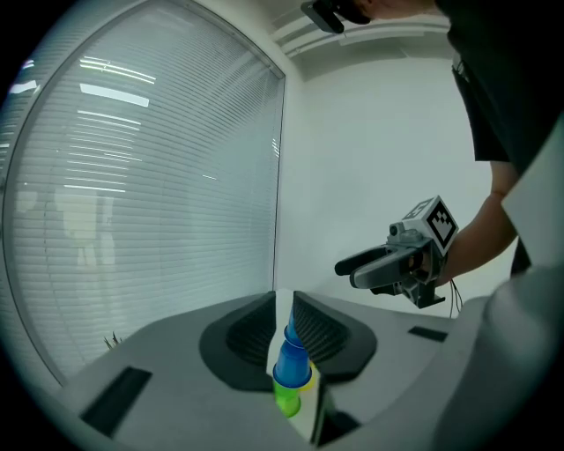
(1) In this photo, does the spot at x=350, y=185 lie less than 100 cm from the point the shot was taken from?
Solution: yes
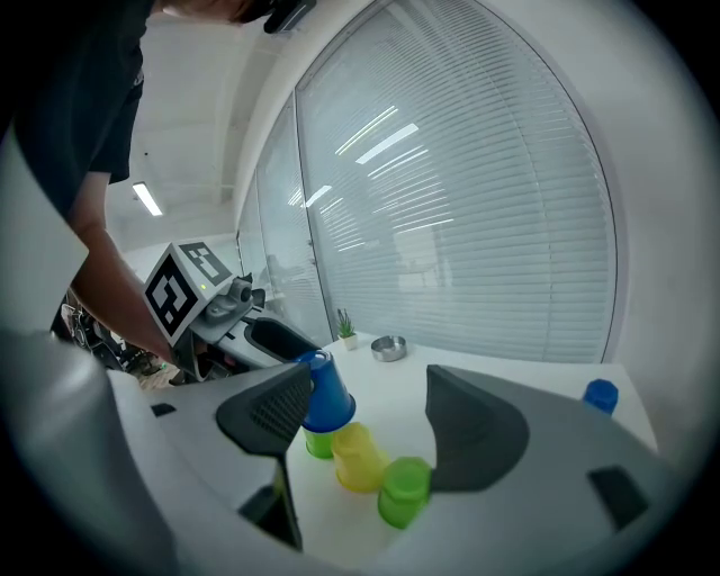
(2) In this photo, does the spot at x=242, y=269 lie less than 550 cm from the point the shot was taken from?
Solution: yes
